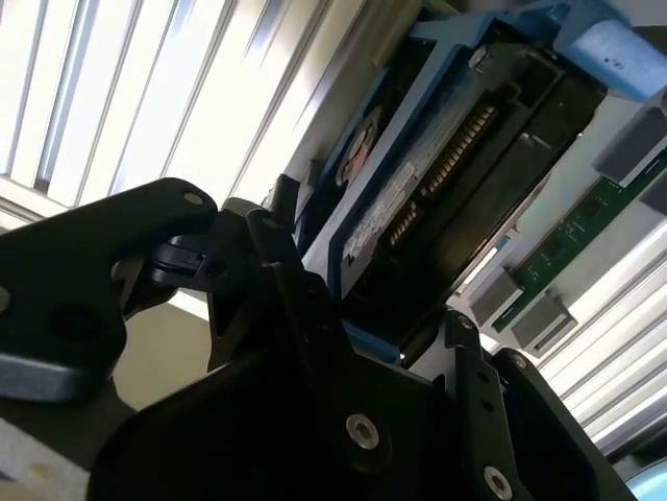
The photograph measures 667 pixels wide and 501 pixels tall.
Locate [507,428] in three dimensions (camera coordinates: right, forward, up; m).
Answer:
(0.033, 0.079, -0.034)

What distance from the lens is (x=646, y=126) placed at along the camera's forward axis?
0.203m

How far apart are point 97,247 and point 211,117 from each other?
0.560 ft

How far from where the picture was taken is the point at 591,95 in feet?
0.239

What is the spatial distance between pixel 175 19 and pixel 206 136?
0.190 ft

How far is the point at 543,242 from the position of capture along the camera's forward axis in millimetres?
247

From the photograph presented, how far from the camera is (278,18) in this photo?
201 mm

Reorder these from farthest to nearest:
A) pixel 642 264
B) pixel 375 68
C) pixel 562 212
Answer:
pixel 642 264 > pixel 562 212 > pixel 375 68

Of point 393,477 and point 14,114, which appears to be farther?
point 14,114

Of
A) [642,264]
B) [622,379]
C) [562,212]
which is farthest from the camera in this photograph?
[622,379]

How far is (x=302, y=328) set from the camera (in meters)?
0.077

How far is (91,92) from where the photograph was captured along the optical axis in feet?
0.723

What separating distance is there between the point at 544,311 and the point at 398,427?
22.4cm

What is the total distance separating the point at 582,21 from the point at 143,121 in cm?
22.3

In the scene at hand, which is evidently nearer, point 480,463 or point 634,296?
point 480,463

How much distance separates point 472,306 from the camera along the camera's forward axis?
0.270 metres

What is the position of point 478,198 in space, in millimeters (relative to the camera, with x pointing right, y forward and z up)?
(29, 84, 11)

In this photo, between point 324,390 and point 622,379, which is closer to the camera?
point 324,390

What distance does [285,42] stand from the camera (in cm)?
20.7

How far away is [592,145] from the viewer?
8.72 inches

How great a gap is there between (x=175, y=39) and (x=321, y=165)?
0.097 m

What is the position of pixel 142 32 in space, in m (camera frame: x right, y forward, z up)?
(-0.097, 0.206, 0.112)

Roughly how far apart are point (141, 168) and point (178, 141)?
0.099ft
